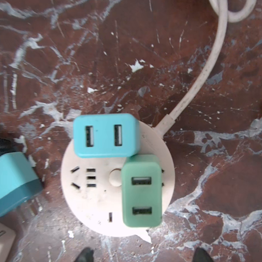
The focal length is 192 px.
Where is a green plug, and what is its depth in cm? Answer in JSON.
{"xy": [143, 190], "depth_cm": 12.2}
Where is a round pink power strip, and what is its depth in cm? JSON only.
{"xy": [100, 206], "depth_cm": 17.1}
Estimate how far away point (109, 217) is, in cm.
17.1
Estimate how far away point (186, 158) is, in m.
0.19
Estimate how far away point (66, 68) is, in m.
0.19
